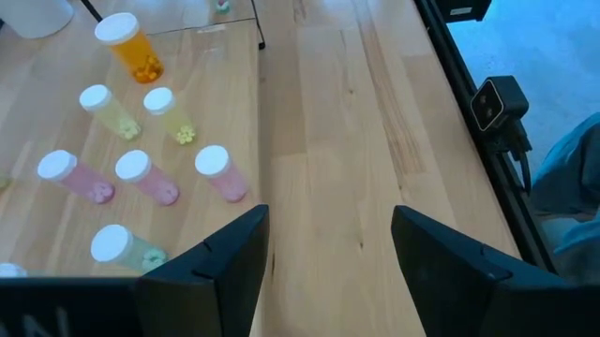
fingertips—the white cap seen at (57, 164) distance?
10.0 inches
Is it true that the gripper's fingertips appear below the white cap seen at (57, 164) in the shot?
yes
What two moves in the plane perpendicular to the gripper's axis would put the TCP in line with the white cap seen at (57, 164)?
left by 8.4 inches and down by 0.9 inches
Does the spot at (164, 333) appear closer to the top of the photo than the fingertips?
no
